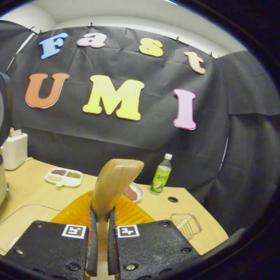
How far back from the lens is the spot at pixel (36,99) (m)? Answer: 0.549m.
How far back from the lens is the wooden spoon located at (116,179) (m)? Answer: 0.090m.
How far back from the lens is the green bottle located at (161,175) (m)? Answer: 0.534m.
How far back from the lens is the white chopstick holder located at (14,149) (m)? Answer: 0.316m.
